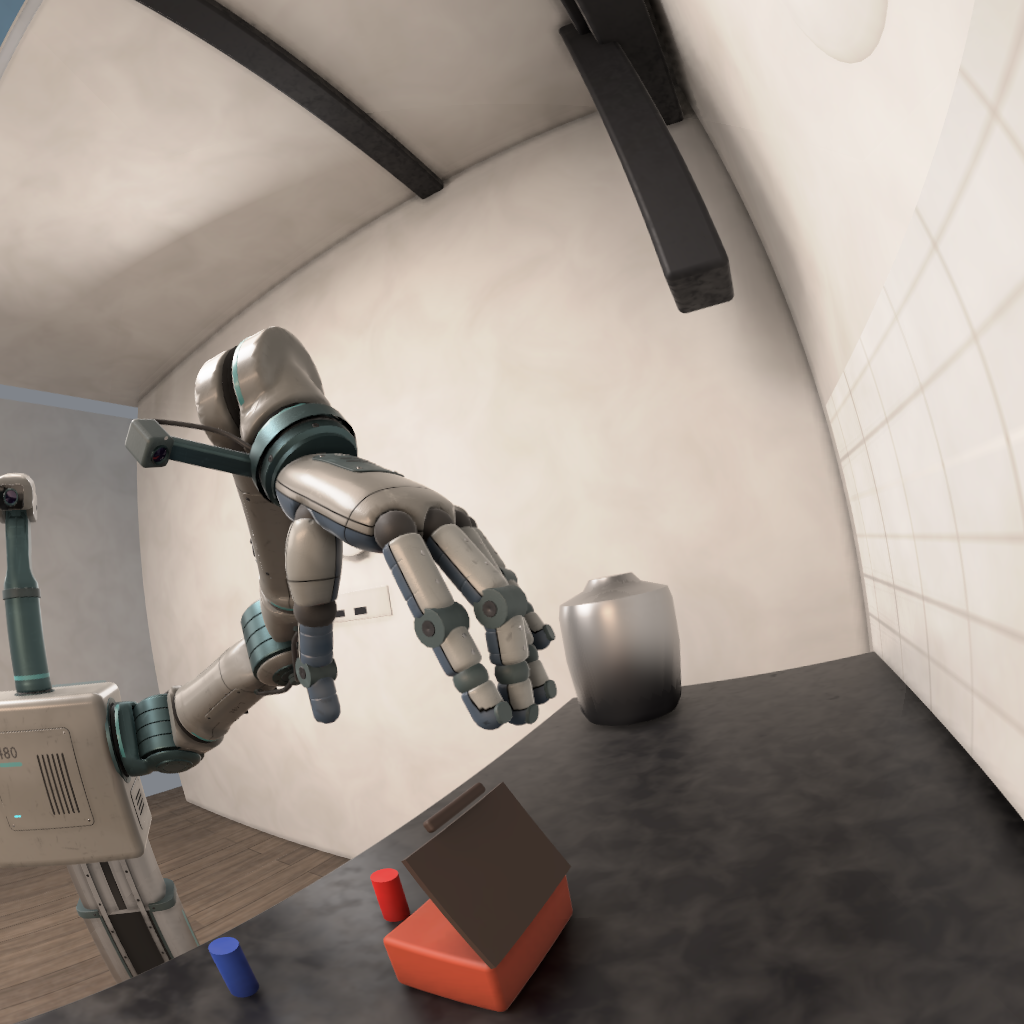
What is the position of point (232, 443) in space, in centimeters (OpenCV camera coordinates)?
(-17.5, -4.3, 29.1)

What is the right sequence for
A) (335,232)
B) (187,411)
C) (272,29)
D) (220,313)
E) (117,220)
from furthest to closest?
(187,411)
(220,313)
(335,232)
(117,220)
(272,29)

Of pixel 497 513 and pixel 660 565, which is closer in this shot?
pixel 660 565

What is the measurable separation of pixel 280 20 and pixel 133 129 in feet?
2.267

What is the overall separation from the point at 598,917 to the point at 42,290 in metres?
3.184

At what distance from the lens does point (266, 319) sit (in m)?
2.457

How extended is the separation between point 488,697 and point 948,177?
435 millimetres

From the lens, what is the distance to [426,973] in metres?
0.275

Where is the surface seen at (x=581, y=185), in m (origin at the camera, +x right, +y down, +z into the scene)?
(0.262, -1.229, 1.679)

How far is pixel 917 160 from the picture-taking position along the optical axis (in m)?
0.331

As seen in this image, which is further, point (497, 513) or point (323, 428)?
point (497, 513)

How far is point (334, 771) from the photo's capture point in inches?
83.10

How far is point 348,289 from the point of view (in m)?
2.176

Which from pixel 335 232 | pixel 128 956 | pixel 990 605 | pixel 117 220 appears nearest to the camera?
pixel 990 605

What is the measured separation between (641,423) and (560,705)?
0.955 m

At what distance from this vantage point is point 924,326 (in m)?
0.358

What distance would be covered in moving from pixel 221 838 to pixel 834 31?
3.719 meters

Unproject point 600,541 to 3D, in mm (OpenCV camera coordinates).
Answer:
(278, 93, 1613)

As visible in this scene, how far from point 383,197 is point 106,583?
4347mm

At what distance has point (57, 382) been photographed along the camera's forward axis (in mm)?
2527

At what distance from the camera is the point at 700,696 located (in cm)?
99.1

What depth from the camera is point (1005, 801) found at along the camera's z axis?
0.278 meters

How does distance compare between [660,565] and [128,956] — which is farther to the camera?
[660,565]
